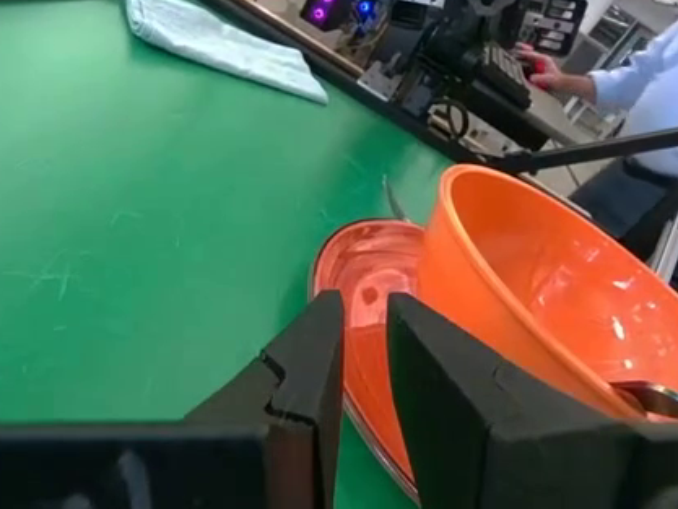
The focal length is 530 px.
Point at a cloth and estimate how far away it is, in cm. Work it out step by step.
Pixel: (171, 21)
Opposite edges: (125, 5), (320, 83)
Size in the image = sqrt((320 - 125)^2 + (83 - 5)^2) = 210 px
Physical size: about 21.7 cm
Distance from the camera = focal length * physical size / size in the image = 530 * 21.7 / 210 = 54.8 cm
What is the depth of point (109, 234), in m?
0.269
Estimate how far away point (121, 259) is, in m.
0.259
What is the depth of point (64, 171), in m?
0.291
